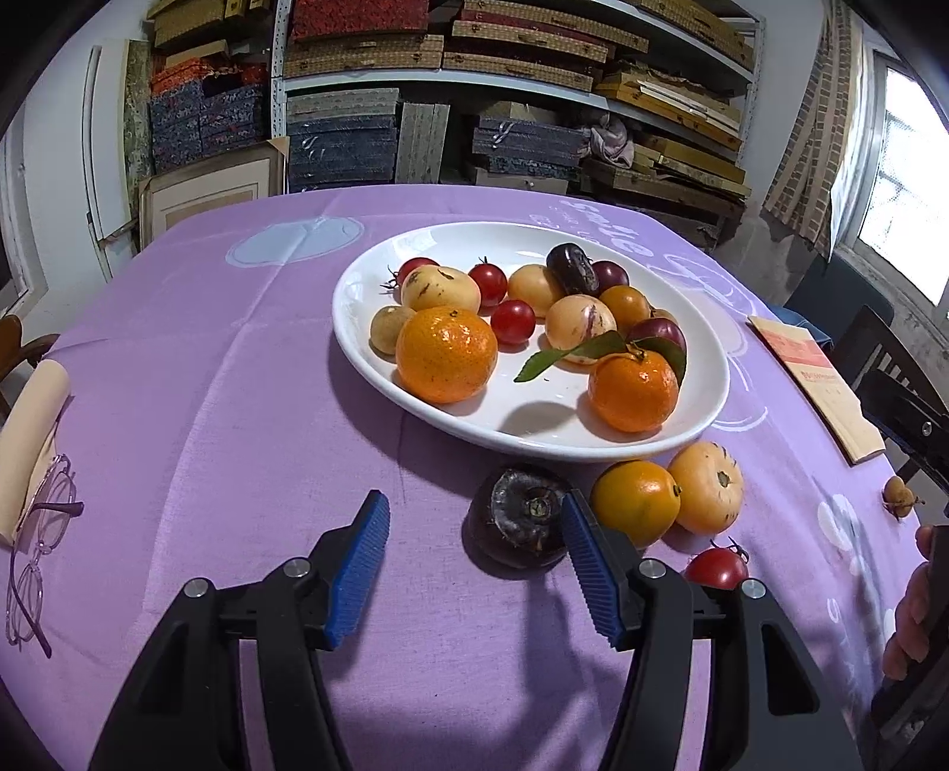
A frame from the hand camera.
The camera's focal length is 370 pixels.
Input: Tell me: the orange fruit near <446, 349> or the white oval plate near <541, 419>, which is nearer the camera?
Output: orange fruit
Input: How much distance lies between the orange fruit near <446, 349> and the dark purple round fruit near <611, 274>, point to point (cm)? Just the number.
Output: 15.9
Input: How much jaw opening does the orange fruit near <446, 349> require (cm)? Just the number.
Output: 4.6
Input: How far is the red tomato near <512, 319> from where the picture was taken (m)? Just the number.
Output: 0.206
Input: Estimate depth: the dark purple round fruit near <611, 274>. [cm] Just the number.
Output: 24.2
